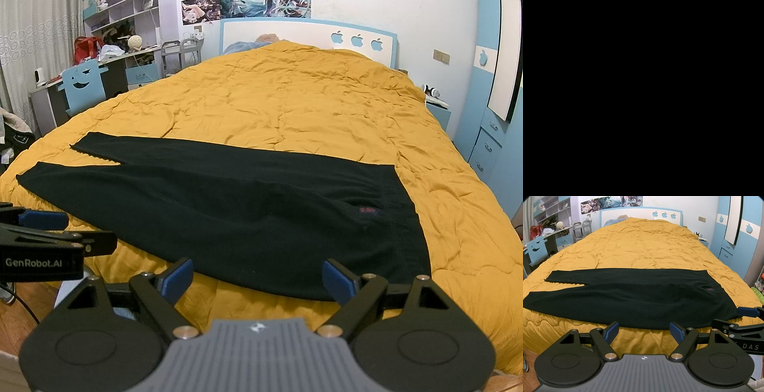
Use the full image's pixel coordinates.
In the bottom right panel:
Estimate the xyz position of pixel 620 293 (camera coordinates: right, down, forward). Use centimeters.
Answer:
(-7.9, -0.7, 36.9)

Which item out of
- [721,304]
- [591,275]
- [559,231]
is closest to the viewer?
[721,304]

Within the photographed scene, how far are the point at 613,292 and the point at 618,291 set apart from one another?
0.02 m

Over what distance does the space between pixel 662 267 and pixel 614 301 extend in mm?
365

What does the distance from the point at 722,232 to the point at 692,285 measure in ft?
6.99

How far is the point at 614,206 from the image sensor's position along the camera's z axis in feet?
5.21

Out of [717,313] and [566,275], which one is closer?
[717,313]

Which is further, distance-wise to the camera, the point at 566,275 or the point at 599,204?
the point at 599,204

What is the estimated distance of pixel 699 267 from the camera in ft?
2.03

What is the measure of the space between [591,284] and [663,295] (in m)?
0.28

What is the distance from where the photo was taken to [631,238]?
1117mm

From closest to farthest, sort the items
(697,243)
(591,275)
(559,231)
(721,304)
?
(721,304) < (591,275) < (697,243) < (559,231)

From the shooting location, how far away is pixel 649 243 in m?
0.97

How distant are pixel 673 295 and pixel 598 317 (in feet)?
0.80

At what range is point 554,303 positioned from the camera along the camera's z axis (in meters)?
0.31

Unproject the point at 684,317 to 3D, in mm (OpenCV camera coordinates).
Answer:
(119, 64, 312)

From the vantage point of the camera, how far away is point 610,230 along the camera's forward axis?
1.25m

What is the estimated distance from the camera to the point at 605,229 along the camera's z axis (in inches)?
48.90

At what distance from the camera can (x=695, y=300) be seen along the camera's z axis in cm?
35.3

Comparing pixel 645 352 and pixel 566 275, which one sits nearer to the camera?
pixel 645 352

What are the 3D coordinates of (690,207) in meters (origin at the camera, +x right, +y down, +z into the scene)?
(0.908, -1.739, 1.553)

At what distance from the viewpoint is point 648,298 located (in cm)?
36.1

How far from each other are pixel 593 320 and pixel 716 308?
0.39 m
